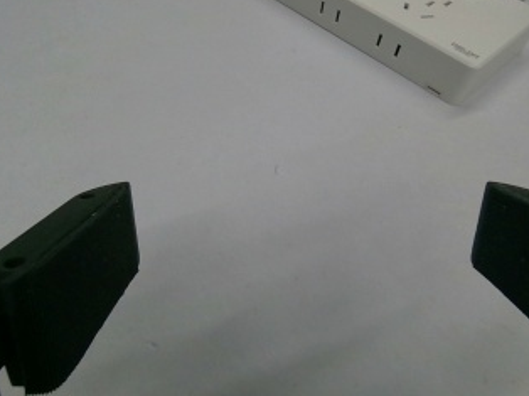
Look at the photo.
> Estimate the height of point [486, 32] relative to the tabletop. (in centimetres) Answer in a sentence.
Measured up from the tabletop, point [486, 32] is at 2.4cm.
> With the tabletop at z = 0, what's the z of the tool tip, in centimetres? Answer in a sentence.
The fingertips are 3.0cm off the tabletop.
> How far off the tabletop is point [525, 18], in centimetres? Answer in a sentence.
Point [525, 18] is 2.4cm above the tabletop.
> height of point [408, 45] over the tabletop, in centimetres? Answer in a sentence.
Point [408, 45] is 1.6cm above the tabletop.
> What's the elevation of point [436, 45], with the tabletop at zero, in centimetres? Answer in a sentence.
Point [436, 45] is 2.3cm above the tabletop.
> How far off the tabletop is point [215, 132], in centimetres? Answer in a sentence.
Measured up from the tabletop, point [215, 132] is at 0.0cm.
